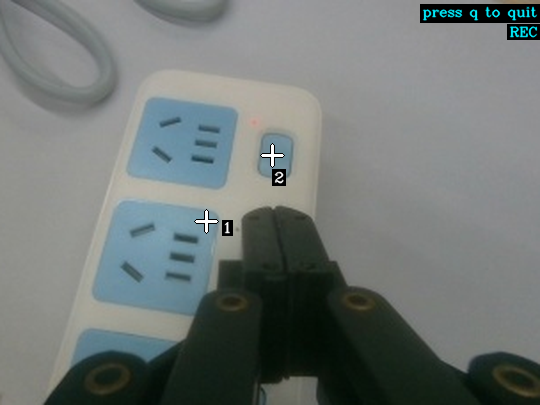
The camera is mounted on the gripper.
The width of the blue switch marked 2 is 11 mm.
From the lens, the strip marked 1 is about 126 mm away.
